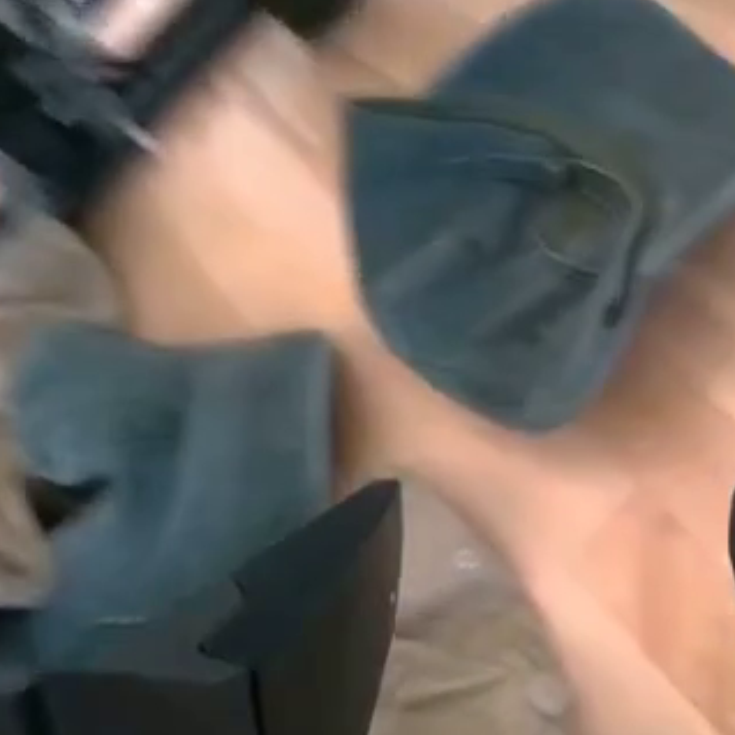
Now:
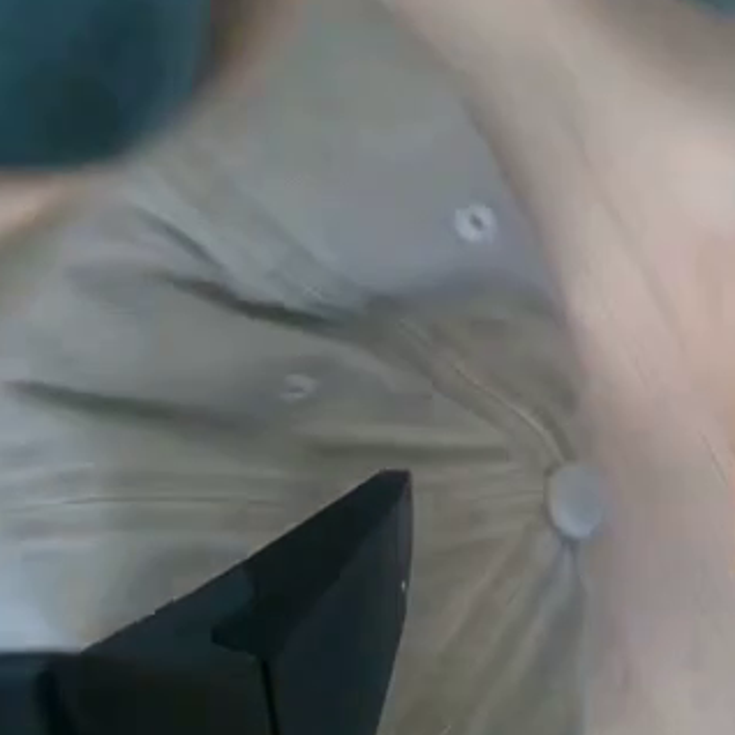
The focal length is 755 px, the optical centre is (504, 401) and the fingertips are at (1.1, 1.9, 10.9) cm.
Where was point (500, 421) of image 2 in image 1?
[504, 665]
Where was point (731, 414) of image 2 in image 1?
[633, 630]
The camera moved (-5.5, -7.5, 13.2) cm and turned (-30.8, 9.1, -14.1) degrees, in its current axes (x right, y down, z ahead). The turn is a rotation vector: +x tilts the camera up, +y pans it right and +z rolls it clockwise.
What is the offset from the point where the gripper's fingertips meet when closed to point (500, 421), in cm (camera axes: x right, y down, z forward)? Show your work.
Match in image 1: (504, 665)
Lens distortion: small
Corrected for the turn = (504, 665) rotated by (30.8, -9.1, 14.1) degrees = (370, 228)
Parallax in y = 228 - 421 = -193 px
Pixels from centre = 228 - 401 = -173 px
Depth = (focal length * move down - pixels from centre * move ahead) / parallax = (755 * (-7.5) - (-173) * 13.2) / (-193) = (-5662.5 - (-2283.6)) / (-193) = -3378.9 / (-193) = 17.5 cm
Right of the camera = (x - centre x) * depth / focal length = (500 - 504) * 17.5 / 755 = -0.1 cm
Down from the camera = (y - centre y) * depth / focal length = (421 - 401) * 17.5 / 755 = 0.5 cm
Offset = (right, down, depth) - fingertips = (-0.1, 0.5, 17.5) - (1.1, 1.9, 10.9) = (-1.2, -1.4, 6.6) cm
Between the fingers? no
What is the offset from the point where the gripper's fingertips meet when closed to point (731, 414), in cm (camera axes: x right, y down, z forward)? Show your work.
Match in image 1: (633, 630)
Lens distortion: small
Corrected for the turn = (633, 630) rotated by (30.8, -9.1, 14.1) degrees = (501, 226)
Parallax in x = 501 - 731 = -230 px
Pixels from centre = 501 - 504 = -3 px
Depth = (focal length * move right - pixels from centre * move ahead) / parallax = (755 * (-5.5) - (-3) * 13.2) / (-230) = (-4152.5 - (-39.6)) / (-230) = -4112.9 / (-230) = 17.9 cm
Right of the camera = (x - centre x) * depth / focal length = (731 - 504) * 17.9 / 755 = 5.4 cm
Down from the camera = (y - centre y) * depth / focal length = (414 - 401) * 17.9 / 755 = 0.3 cm
Offset = (right, down, depth) - fingertips = (5.4, 0.3, 17.9) - (1.1, 1.9, 10.9) = (4.3, -1.6, 7.0) cm
Between the fingers? no
